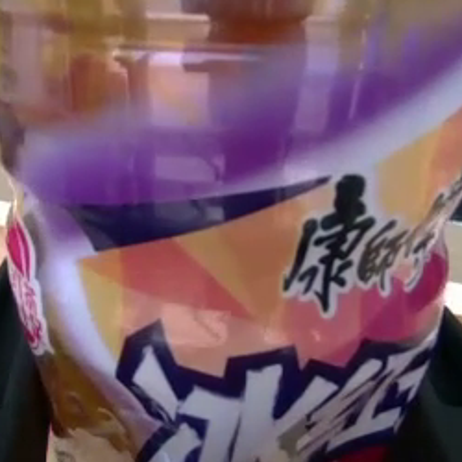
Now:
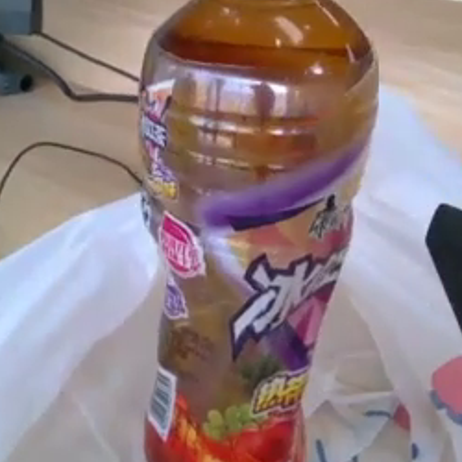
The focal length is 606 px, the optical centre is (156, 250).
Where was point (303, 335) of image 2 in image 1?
moved
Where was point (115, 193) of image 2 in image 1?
out of view
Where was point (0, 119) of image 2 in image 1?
out of view
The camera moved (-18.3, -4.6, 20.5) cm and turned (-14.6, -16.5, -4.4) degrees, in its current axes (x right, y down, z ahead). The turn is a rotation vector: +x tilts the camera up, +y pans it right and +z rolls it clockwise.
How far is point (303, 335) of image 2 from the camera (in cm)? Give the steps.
Same point in image 1: it moved, so can't triangulate
Depth by eye ≈ 17.9 cm
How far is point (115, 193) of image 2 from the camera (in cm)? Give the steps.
Same point in image 1: out of view, so can't triangulate
Depth by eye ≈ 41.4 cm
